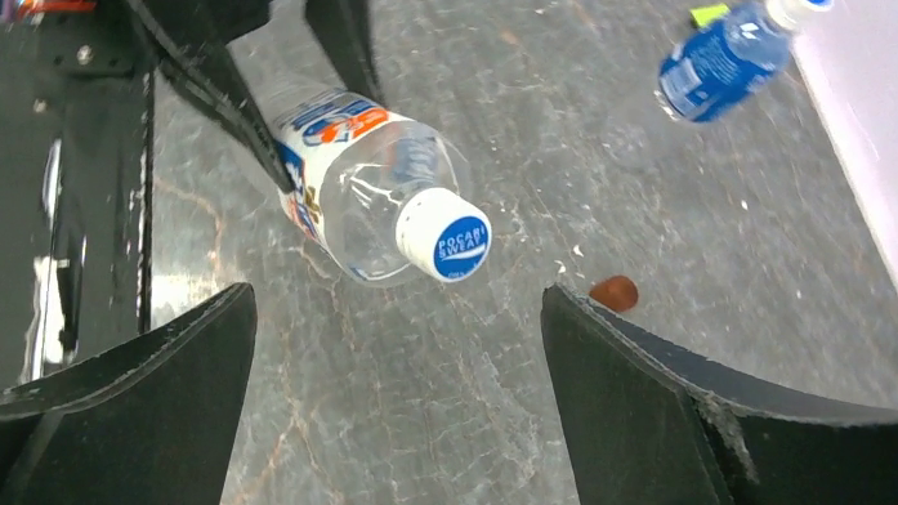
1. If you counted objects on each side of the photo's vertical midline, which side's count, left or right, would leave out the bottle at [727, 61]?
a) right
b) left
b)
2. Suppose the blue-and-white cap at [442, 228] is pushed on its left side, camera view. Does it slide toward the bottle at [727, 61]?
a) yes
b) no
a)
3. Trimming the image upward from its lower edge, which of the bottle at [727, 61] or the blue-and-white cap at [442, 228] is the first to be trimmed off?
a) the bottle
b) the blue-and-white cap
b)
